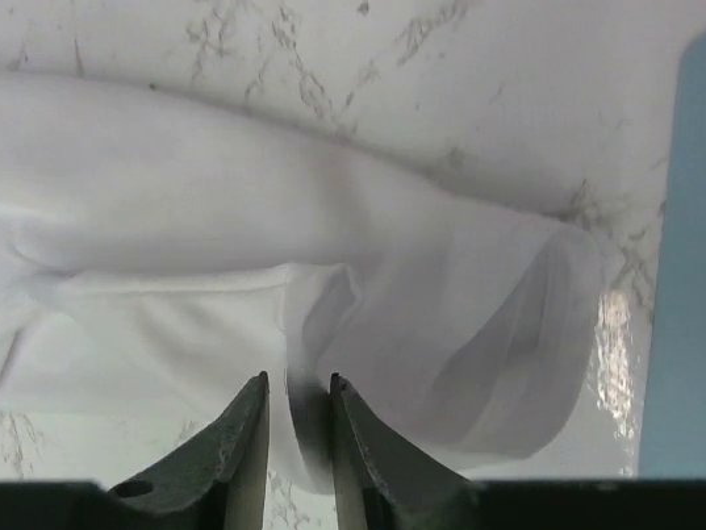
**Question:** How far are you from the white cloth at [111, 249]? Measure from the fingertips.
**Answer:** Around 0.152 meters to the white cloth at [111, 249].

